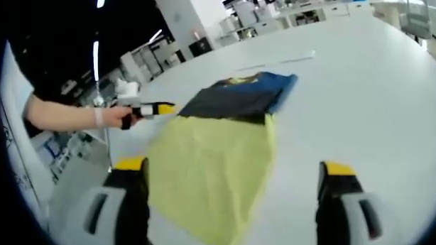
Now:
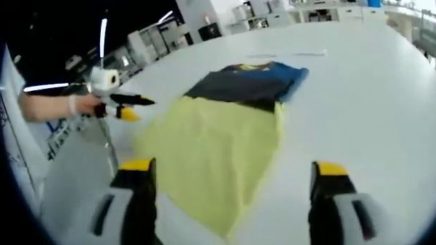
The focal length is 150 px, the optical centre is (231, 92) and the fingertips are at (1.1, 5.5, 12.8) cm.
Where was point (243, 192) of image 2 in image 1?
[240, 209]
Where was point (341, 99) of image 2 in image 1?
[333, 101]
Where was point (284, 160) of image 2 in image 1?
[278, 173]
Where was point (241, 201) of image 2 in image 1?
[238, 218]
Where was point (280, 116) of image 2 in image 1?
[271, 128]
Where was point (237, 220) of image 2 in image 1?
[236, 238]
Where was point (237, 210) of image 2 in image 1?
[235, 228]
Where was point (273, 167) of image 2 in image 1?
[267, 183]
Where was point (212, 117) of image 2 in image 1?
[205, 135]
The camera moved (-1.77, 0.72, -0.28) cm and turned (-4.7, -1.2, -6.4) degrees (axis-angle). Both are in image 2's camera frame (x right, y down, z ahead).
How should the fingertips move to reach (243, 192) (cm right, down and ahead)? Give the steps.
In image 1: (240, 209)
Lens distortion: too large to triangulate
Estimated depth ≈ 15.8 cm
Right of the camera ≈ 1.6 cm
Down from the camera ≈ 12.6 cm
Offset = (right, down, depth) − fingertips = (1.6, 12.6, 15.8) − (1.1, 5.5, 12.8) = (0.5, 7.1, 3.0) cm
Between the fingers? no
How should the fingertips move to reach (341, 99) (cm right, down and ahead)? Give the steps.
In image 1: (333, 101)
Lens distortion: too large to triangulate
Estimated depth ≈ 22.9 cm
Right of the camera ≈ 21.0 cm
Down from the camera ≈ 1.3 cm
Offset = (right, down, depth) − fingertips = (21.0, 1.3, 22.9) − (1.1, 5.5, 12.8) = (19.9, -4.2, 10.1) cm
Between the fingers? no
